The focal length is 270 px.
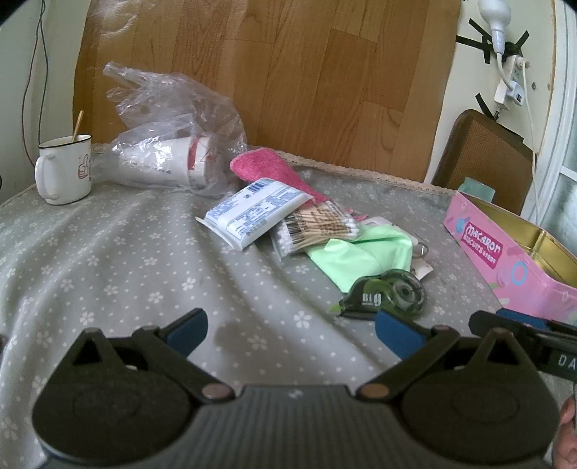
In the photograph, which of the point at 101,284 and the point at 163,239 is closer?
the point at 101,284

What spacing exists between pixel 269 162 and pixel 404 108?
11.56 inches

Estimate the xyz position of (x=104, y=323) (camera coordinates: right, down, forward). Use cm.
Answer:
(-12.4, 4.9, 13.7)

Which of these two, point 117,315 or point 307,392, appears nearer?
point 307,392

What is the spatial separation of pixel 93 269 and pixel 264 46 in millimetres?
407

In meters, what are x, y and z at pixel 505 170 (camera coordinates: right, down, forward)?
(0.511, -0.189, 0.482)

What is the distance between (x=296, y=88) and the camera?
39.8 cm

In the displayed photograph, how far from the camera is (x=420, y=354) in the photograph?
7.4cm

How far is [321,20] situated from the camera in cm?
32.5

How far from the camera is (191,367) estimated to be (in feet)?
0.220

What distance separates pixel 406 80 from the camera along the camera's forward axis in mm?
399

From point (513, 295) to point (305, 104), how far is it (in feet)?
1.393

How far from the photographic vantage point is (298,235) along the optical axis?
242 millimetres

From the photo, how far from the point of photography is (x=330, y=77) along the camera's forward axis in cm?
39.1

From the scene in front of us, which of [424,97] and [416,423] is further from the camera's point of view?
[424,97]

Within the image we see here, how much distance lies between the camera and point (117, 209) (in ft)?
0.887

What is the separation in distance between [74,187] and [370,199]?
501 millimetres

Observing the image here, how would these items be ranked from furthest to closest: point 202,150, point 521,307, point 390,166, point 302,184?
point 390,166 > point 302,184 > point 202,150 > point 521,307

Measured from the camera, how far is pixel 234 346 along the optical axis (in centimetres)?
14.8

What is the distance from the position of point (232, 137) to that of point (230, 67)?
0.131 meters

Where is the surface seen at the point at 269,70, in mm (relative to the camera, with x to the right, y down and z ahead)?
(-43, -296, 375)

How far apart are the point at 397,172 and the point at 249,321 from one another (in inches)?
18.07

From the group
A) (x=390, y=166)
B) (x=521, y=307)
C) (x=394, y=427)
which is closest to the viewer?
(x=394, y=427)
